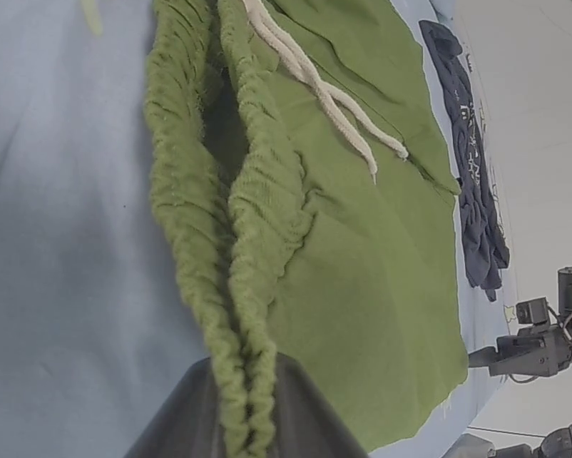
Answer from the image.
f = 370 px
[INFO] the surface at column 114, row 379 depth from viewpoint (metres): 0.126
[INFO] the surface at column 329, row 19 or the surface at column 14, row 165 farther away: surface at column 329, row 19
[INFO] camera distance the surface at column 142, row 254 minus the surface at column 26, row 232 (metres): 0.037
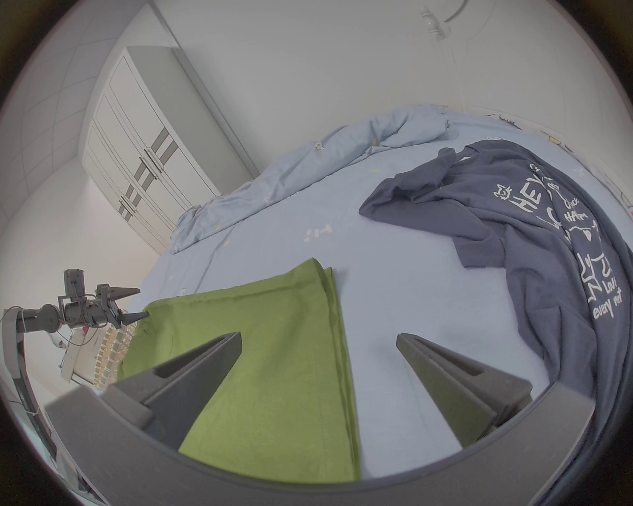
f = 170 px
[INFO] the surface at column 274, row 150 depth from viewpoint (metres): 1.321
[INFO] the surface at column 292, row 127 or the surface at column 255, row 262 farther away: surface at column 292, row 127
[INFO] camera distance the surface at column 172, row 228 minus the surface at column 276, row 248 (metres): 1.078
